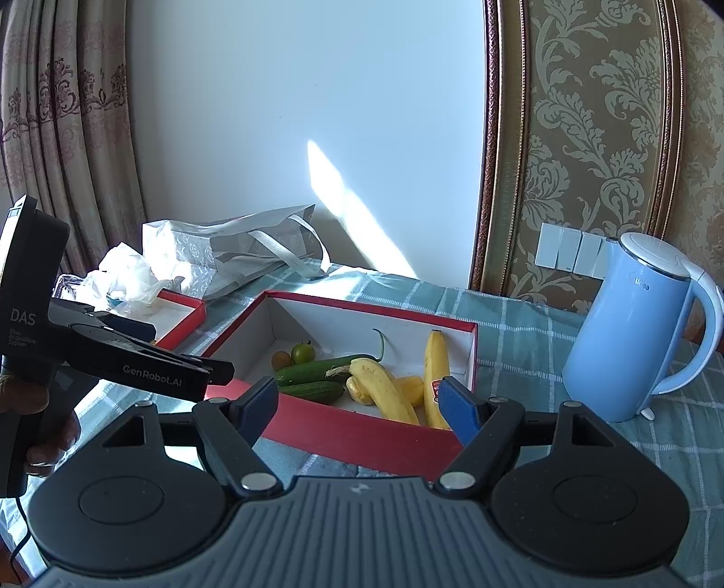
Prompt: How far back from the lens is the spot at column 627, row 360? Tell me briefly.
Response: The camera is separated from the spot at column 627, row 360 by 31.8 cm.

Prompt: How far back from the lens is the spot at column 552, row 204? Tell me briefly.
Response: The camera is separated from the spot at column 552, row 204 by 55.7 cm.

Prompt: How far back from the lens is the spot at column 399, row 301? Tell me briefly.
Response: The camera is separated from the spot at column 399, row 301 by 62.2 cm.

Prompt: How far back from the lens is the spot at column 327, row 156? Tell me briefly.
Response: The camera is separated from the spot at column 327, row 156 by 78.9 cm.

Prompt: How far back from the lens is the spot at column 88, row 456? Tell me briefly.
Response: The camera is separated from the spot at column 88, row 456 by 4.9 cm.

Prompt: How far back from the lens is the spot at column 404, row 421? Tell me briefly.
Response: The camera is separated from the spot at column 404, row 421 by 35.0 cm.

